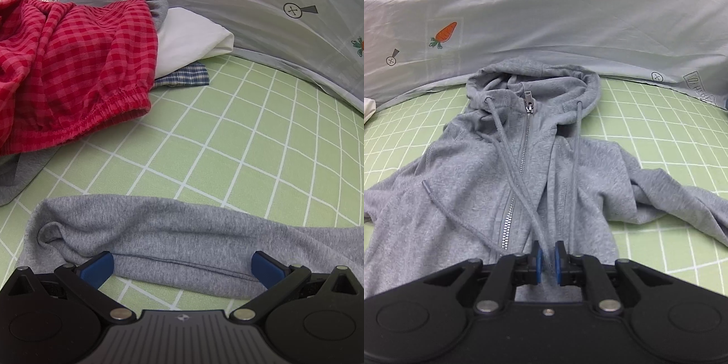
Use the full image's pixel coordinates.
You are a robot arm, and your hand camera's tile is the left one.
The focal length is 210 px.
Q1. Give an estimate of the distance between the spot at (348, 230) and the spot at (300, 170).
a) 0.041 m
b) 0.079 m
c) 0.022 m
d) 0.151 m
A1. b

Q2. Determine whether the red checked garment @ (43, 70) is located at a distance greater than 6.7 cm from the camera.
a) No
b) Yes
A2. b

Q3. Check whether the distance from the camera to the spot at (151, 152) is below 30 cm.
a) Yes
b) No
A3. a

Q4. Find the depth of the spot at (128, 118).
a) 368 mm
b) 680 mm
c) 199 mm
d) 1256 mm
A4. c

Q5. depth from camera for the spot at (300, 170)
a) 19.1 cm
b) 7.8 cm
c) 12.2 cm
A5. a

